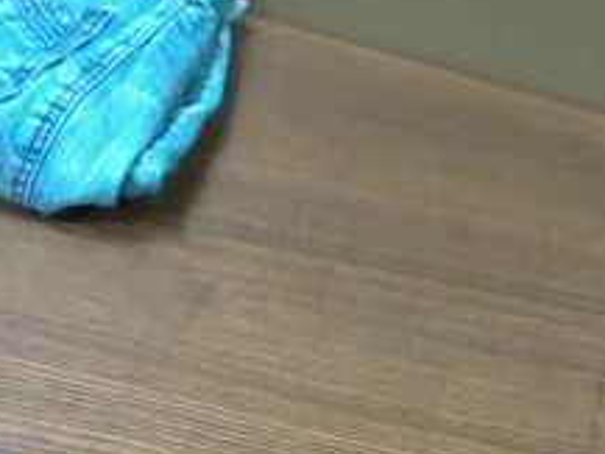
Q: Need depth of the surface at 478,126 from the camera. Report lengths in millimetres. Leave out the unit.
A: 540
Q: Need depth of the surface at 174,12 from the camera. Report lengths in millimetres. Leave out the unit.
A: 493
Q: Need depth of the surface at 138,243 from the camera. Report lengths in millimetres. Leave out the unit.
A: 404
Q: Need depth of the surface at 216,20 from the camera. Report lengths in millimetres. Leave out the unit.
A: 509
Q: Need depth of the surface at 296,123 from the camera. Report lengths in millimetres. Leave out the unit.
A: 505
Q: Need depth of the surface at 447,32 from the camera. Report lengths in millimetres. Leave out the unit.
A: 580
